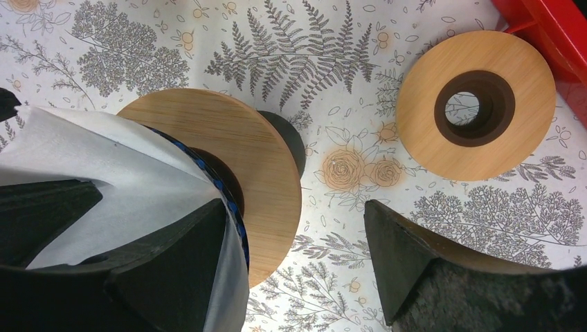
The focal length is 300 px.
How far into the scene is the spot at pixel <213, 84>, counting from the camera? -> It's about 290 millimetres away.
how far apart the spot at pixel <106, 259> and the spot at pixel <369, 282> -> The distance is about 290 millimetres.
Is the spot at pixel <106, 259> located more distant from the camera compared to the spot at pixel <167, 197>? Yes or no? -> no
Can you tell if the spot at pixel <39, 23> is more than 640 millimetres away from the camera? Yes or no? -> no
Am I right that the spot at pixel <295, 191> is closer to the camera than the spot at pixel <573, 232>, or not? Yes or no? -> yes
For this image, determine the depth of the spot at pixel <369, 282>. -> Roughly 316 millimetres from the viewpoint.
